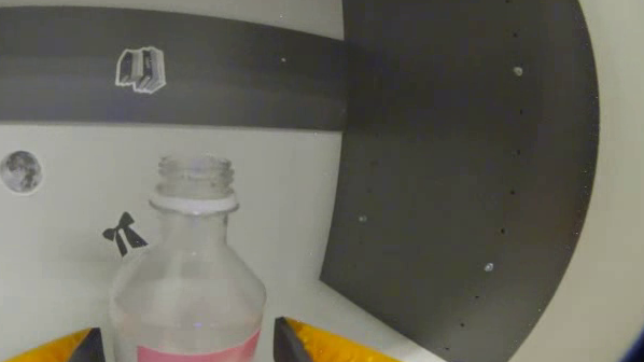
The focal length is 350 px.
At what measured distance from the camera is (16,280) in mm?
220

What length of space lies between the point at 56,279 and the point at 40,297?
0.033 m

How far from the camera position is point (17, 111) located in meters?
0.195

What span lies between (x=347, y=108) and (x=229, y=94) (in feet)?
0.488

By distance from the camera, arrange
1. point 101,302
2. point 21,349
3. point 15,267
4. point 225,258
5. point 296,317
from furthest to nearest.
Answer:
point 296,317
point 101,302
point 15,267
point 21,349
point 225,258

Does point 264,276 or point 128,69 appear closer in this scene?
point 128,69

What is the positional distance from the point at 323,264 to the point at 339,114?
211mm

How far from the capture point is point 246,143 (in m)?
0.330

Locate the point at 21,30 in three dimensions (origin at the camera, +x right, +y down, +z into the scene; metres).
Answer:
(-0.237, -0.148, 0.178)

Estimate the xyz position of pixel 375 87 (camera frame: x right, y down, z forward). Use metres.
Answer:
(0.064, -0.110, 0.363)

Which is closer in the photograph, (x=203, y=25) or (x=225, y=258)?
(x=225, y=258)

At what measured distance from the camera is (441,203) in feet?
1.004

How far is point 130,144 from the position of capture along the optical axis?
0.263 m

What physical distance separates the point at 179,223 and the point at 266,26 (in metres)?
0.287

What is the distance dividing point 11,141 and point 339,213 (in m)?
0.362

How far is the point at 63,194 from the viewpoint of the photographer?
235 millimetres

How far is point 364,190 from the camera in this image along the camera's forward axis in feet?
1.270

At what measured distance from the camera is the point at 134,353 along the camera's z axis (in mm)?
101

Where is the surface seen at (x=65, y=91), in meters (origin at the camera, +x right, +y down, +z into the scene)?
(-0.207, -0.087, 0.217)

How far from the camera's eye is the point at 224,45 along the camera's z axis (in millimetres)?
296

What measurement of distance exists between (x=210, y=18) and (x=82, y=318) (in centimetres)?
37.0

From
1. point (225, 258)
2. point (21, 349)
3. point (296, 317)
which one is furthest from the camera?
point (296, 317)

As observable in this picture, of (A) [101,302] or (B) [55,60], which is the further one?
(A) [101,302]
